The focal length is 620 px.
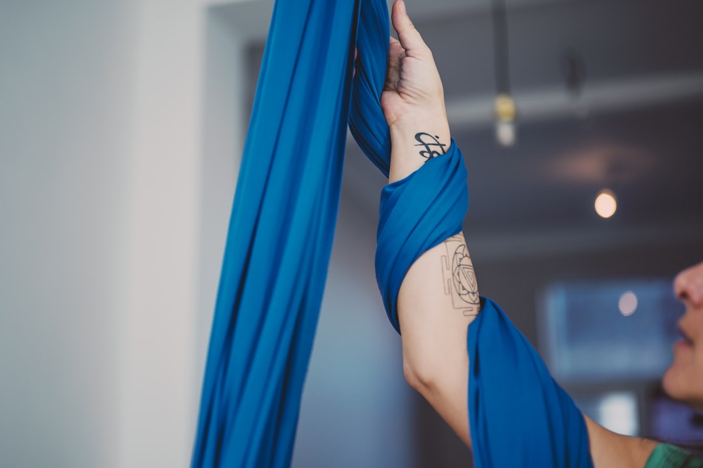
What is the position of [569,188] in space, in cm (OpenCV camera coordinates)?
(164, -34, 468)

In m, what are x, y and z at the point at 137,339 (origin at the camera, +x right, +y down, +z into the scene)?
(-0.57, 0.28, 1.65)

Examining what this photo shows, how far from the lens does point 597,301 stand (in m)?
5.62

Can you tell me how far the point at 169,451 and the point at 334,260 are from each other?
89.3 inches

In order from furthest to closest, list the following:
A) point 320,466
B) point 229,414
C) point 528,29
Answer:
point 320,466 > point 528,29 > point 229,414

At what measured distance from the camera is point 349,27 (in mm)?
840

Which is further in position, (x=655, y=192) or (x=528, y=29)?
(x=655, y=192)

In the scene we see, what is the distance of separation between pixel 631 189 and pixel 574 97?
6.41 ft

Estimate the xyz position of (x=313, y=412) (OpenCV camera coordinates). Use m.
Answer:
(-0.21, 0.98, 3.42)

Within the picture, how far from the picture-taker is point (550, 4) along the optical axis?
2.16 m

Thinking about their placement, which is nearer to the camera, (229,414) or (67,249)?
(229,414)

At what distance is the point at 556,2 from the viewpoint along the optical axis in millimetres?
2084

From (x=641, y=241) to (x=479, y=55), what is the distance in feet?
12.2

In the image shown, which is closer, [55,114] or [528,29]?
[55,114]

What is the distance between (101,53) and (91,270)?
564 millimetres

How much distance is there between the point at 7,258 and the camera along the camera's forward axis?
126cm

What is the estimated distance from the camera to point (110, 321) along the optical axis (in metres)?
1.60

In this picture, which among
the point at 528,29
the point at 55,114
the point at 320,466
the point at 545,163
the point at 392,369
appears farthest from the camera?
the point at 392,369

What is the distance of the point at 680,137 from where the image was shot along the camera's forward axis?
3744mm

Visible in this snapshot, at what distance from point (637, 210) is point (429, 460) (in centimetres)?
309

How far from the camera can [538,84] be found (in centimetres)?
306

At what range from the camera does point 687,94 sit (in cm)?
296

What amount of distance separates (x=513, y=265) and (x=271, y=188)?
218 inches
